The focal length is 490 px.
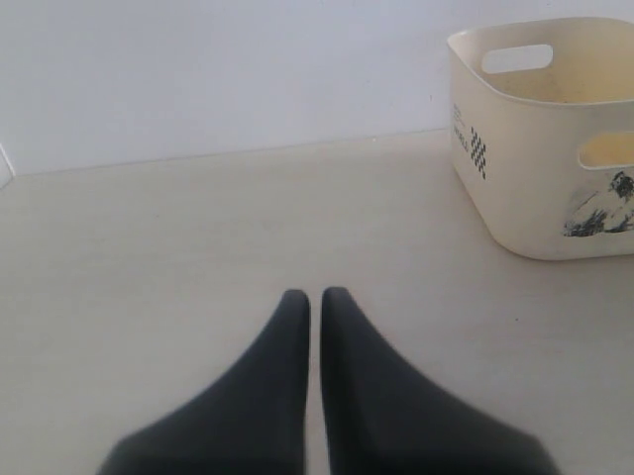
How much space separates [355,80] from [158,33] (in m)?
0.254

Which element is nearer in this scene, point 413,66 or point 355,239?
point 355,239

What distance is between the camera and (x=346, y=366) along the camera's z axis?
0.274 feet

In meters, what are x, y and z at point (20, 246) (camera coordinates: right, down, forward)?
(-0.327, 0.035, 0.547)

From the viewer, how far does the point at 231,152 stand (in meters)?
0.695

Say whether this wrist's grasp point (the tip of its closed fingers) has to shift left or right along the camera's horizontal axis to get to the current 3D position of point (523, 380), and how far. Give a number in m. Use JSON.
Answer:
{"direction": "right", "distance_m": 0.136}

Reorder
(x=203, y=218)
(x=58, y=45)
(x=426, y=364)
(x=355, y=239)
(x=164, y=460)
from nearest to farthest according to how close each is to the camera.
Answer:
1. (x=164, y=460)
2. (x=426, y=364)
3. (x=355, y=239)
4. (x=203, y=218)
5. (x=58, y=45)

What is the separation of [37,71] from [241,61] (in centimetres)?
26.5

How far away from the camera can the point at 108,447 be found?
1.044ft

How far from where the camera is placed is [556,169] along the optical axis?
1.203ft

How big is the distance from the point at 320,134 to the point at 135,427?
0.455 metres

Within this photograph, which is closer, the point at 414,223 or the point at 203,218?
the point at 414,223

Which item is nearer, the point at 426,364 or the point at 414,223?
the point at 426,364

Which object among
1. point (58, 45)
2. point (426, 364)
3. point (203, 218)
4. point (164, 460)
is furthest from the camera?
point (58, 45)

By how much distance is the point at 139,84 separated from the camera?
64.6 centimetres

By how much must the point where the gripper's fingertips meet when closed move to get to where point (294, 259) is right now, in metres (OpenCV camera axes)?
(-0.021, 0.011, 0.347)

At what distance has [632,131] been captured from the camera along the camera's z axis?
13.65 inches

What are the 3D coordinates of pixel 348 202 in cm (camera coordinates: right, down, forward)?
(3.7, -1.5, 54.4)

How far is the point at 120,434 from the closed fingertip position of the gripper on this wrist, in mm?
268

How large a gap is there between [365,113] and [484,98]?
27.2 cm

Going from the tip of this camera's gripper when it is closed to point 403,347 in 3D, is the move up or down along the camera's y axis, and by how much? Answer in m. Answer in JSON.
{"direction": "down", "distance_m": 0.066}

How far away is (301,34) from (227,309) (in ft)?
1.209

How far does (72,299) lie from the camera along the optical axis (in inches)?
18.04

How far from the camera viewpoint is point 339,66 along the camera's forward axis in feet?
2.082

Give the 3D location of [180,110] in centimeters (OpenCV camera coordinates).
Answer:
(-18.2, -14.3, 66.4)

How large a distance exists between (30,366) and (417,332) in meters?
0.308

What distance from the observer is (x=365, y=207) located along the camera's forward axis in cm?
53.2
